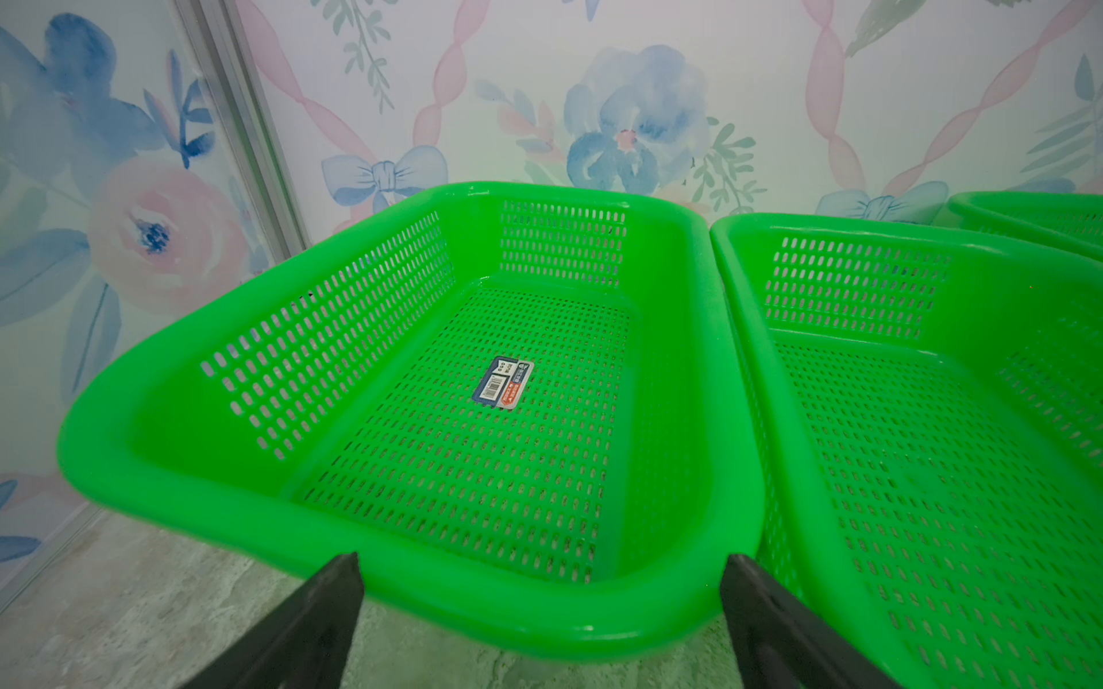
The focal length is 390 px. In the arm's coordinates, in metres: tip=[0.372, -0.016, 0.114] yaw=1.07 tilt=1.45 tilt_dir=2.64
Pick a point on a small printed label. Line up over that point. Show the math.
Small printed label: at (503, 381)
Spot straight below the gripper: (544, 587)
Offset right in the picture ≈ -0.031 m
Offset up in the picture ≈ 0.190 m
Picture right, in the arm's axes = (cos(yaw), sin(yaw)) = (cos(1.07), sin(1.07)) = (0.480, 0.877)
Picture up, in the arm's axes = (-sin(yaw), cos(yaw)) = (-0.877, 0.480)
Move = offset right * picture right + offset up * picture up = -0.031 * (0.480, 0.877) + 0.190 * (-0.877, 0.480) = (-0.182, 0.064) m
Target = tip + move = (0.372, -0.016) + (-0.182, 0.064) = (0.190, 0.048) m
Distance to move = sqrt((-0.182)^2 + 0.064^2) = 0.193 m
Lined up before the move (within 0.02 m)? 0.193 >= 0.02, so no
